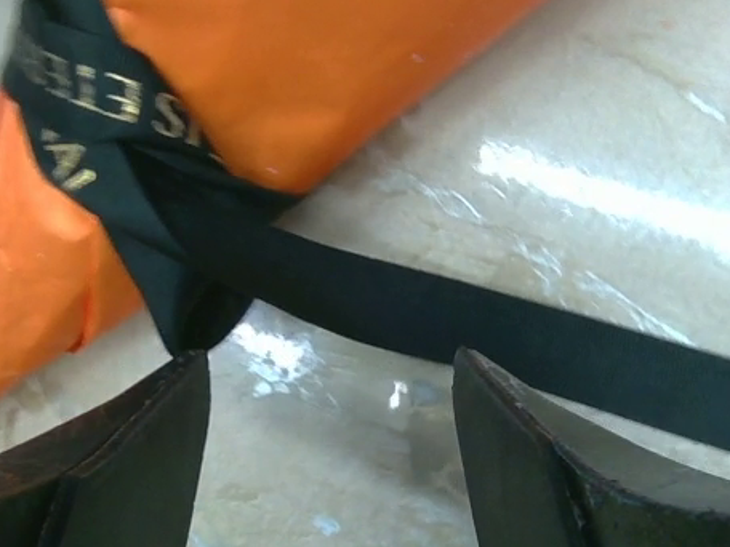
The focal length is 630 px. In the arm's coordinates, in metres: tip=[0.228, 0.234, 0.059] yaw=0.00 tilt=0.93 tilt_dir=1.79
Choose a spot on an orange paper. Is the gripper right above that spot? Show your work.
Orange paper: pixel (300, 18)
Going straight down, the gripper lands at: (373, 349)
Gap right in the image ≈ -0.003 m
Gap up in the image ≈ 0.077 m
Image right, in the arm's axes = (cos(yaw), sin(yaw)) = (cos(0.00), sin(0.00)) = (1.000, 0.000)
Image up, in the arm's axes = (-sin(yaw), cos(yaw)) = (0.000, 1.000)
Move = gap right * image right + gap up * image up = -0.003 * (1.000, 0.000) + 0.077 * (0.000, 1.000) = (-0.003, 0.077) m
New position = tip + move = (0.228, 0.234) + (-0.003, 0.077) = (0.225, 0.311) m
Length of the move = sqrt((-0.003)^2 + 0.077^2) = 0.077 m
Lined up (within 0.02 m)? 0.077 >= 0.02, so no
